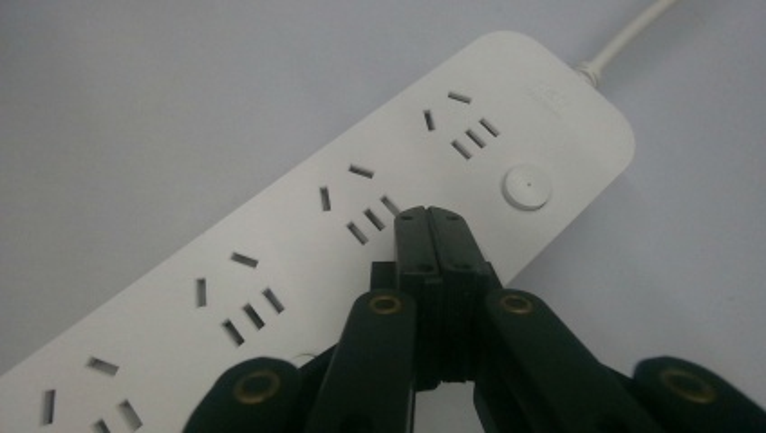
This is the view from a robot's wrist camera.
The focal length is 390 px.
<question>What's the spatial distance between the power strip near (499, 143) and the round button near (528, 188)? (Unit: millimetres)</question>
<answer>Around 17 millimetres.</answer>
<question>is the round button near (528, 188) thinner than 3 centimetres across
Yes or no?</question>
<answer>Yes.</answer>
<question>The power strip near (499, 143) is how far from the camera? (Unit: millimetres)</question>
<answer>Around 124 millimetres.</answer>
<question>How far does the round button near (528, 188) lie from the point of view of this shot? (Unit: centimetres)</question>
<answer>Around 11.8 centimetres.</answer>
